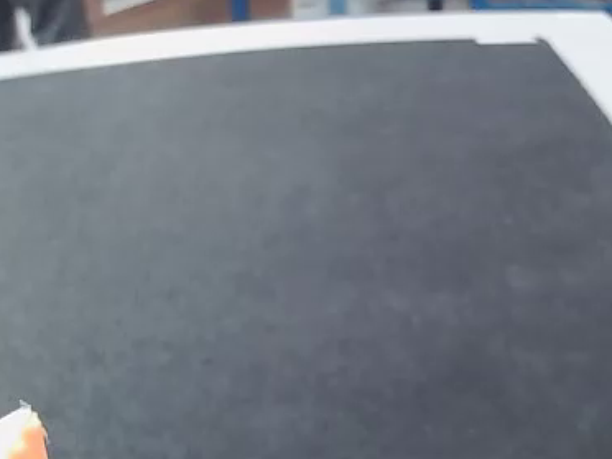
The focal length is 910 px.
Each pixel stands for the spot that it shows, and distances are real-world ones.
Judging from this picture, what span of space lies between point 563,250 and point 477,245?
53 mm

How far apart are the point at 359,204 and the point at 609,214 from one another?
0.17 m

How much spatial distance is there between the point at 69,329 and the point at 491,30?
0.67m

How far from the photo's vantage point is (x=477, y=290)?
499mm

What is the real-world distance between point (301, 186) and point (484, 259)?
15.8 centimetres

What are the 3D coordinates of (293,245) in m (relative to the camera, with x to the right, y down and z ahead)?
(-0.008, 0.010, 0.558)

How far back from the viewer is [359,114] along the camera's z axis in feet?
2.48

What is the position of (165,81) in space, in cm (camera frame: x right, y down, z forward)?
(-14.2, -15.0, 88.8)

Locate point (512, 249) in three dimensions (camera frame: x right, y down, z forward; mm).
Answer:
(124, 11, 538)

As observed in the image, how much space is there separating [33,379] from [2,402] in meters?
0.02

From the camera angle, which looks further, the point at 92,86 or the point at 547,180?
the point at 92,86

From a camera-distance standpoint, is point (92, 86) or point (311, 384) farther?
point (92, 86)

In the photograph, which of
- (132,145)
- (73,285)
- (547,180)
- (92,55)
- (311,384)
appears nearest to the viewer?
(311,384)

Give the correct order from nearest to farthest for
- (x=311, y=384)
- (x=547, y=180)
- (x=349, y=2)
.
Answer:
1. (x=311, y=384)
2. (x=547, y=180)
3. (x=349, y=2)

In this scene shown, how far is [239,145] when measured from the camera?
71.4cm

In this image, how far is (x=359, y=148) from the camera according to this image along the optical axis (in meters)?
0.69

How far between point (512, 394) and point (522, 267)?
4.73 inches

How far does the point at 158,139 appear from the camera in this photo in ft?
2.44

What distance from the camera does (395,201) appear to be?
606 mm

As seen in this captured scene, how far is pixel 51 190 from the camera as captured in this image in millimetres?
671

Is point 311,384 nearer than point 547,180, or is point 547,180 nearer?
point 311,384

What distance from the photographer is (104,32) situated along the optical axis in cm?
301.0

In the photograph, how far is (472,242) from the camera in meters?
0.55
